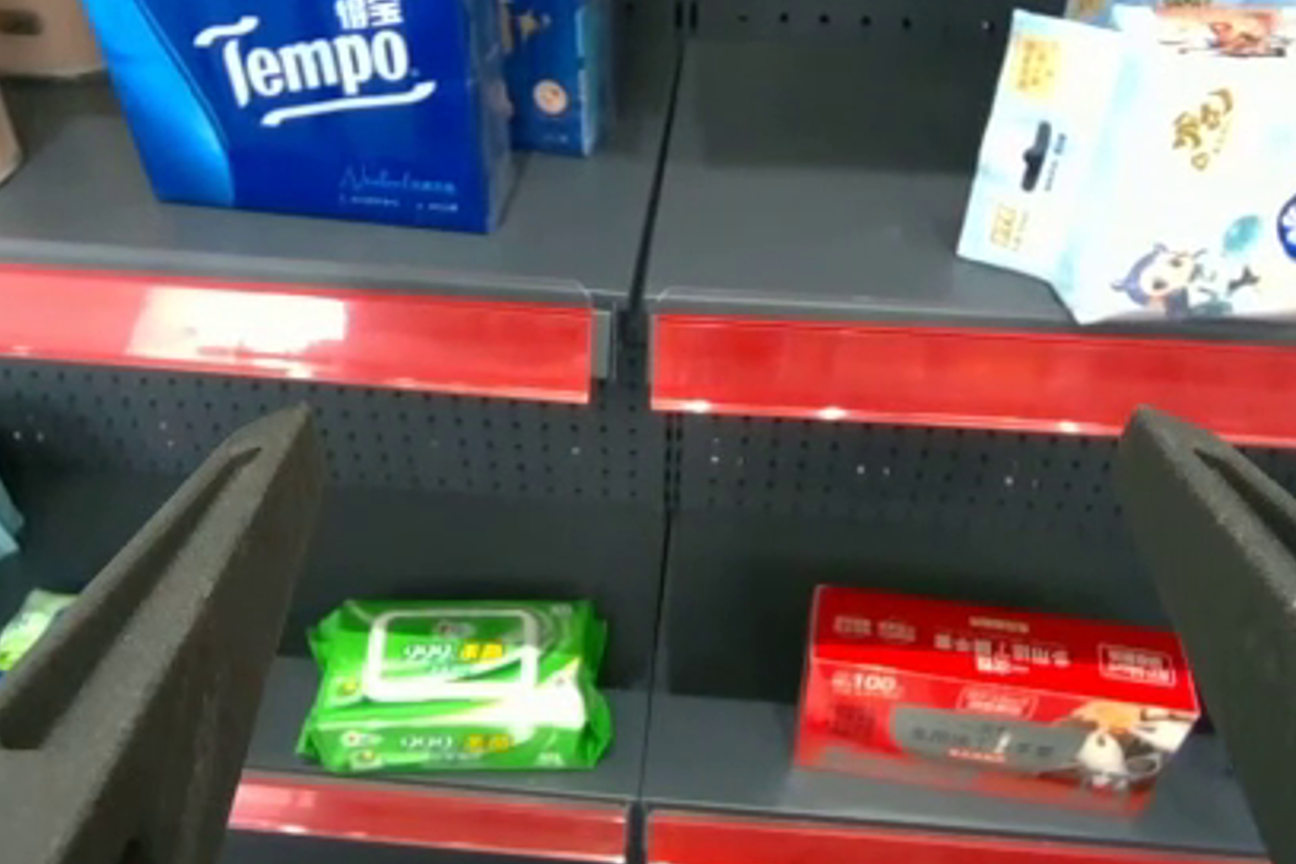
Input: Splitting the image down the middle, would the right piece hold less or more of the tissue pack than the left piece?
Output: less
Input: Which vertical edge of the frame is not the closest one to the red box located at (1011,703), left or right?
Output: left
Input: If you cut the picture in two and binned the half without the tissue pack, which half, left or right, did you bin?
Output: right
